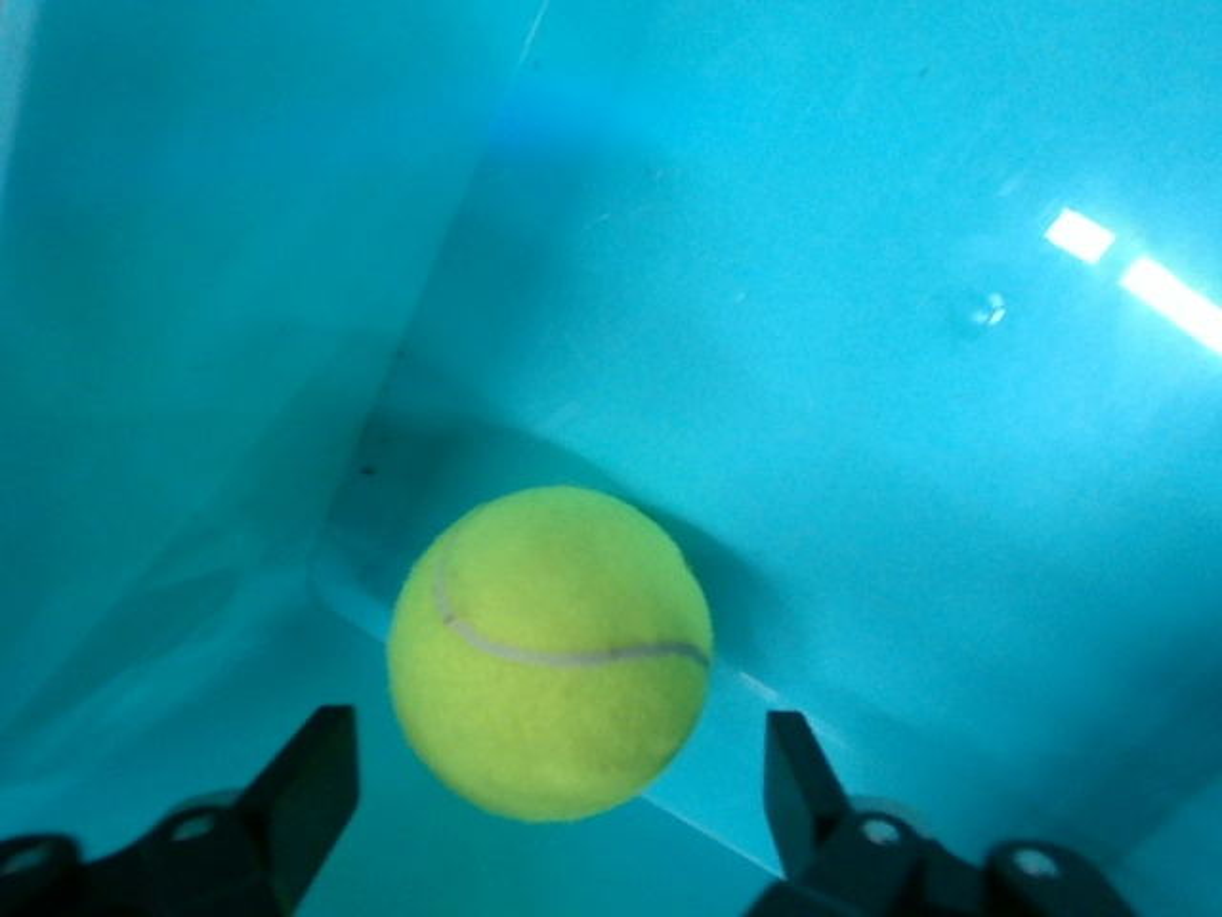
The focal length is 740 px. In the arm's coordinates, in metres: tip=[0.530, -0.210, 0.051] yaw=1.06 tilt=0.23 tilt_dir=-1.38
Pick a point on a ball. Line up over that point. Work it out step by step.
Ball: pixel (550, 652)
Going straight down, the gripper lands at: (567, 730)
Gap right in the image ≈ -0.002 m
Gap up in the image ≈ 0.023 m
Image right, in the arm's axes = (cos(yaw), sin(yaw)) = (cos(1.06), sin(1.06)) = (0.489, 0.872)
Image up, in the arm's axes = (-sin(yaw), cos(yaw)) = (-0.872, 0.489)
Move = gap right × image right + gap up × image up = -0.002 × (0.489, 0.872) + 0.023 × (-0.872, 0.489) = (-0.021, 0.010) m
Target = tip + move = (0.530, -0.210) + (-0.021, 0.010) = (0.509, -0.200) m
Distance to move = √((-0.021)² + 0.010²) = 0.023 m
Already lined up (within 0.02 m)? 0.023 ≥ 0.02, so no
